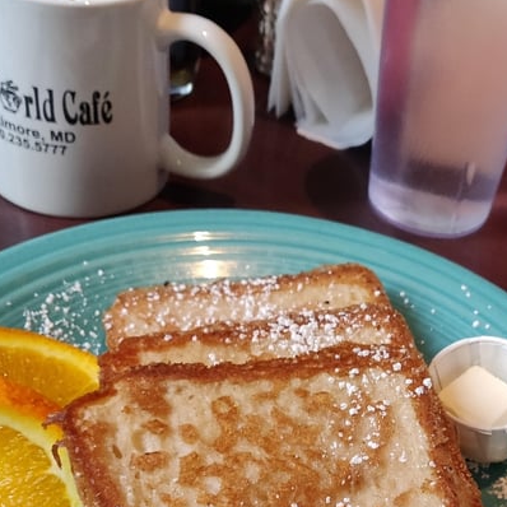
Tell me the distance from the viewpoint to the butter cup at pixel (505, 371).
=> Roughly 43.3cm
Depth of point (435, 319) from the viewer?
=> Roughly 45.6cm
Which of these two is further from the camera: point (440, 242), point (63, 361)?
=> Point (440, 242)
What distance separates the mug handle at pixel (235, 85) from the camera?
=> Roughly 47.4cm
